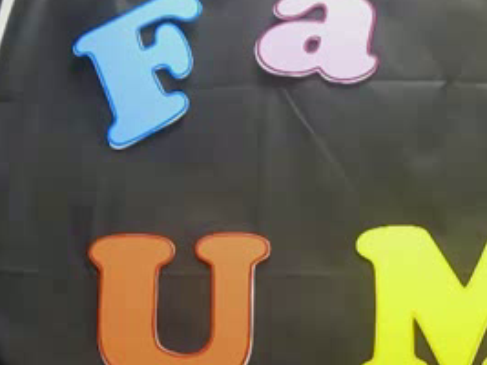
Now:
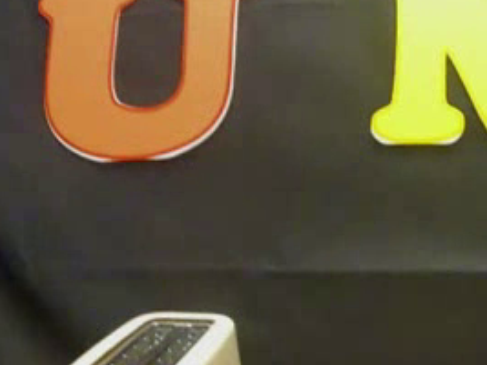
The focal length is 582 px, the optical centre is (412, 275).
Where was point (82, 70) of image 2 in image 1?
[129, 316]
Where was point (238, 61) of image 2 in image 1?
[255, 320]
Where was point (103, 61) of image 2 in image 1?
[146, 310]
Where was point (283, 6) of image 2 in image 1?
[288, 276]
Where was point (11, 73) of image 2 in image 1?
[68, 306]
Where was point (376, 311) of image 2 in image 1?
out of view
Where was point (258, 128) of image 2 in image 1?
out of view
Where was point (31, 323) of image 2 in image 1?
out of view
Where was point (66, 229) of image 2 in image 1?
out of view
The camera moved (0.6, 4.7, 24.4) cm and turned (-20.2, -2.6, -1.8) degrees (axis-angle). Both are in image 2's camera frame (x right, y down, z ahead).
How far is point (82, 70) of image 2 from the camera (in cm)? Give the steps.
In image 1: (129, 316)
Lens distortion: too large to triangulate
Depth by eye ~ 63.3 cm
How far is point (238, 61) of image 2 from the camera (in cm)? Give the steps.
In image 1: (255, 320)
Lens distortion: too large to triangulate
Depth by eye ~ 65.4 cm
